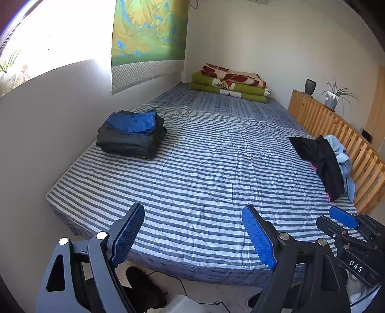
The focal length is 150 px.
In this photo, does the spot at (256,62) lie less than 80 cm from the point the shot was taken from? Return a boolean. False
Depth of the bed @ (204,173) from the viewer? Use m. Estimated at 0.506 m.
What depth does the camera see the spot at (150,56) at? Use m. Its depth is about 0.877 m.
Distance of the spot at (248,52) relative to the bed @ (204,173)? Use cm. 188.7 cm
